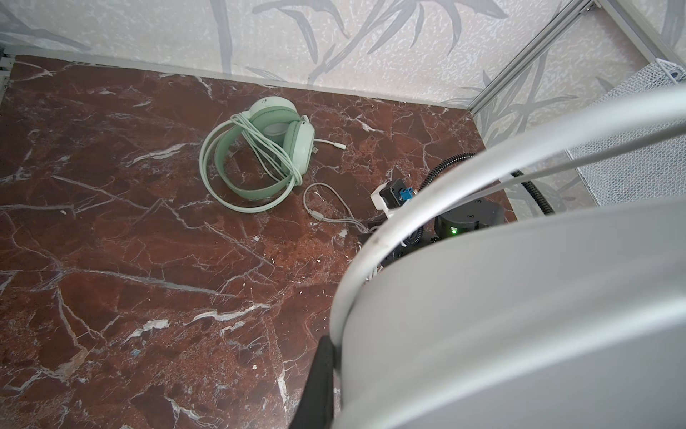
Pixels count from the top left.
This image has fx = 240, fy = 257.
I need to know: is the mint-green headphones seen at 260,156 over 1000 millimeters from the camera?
No.
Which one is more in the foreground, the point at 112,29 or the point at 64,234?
The point at 64,234.
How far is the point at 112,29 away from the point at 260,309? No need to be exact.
566 millimeters.
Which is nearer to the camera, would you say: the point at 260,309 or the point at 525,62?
The point at 260,309.
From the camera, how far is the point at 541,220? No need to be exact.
60 millimeters.
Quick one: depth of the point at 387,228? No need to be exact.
71 millimeters.
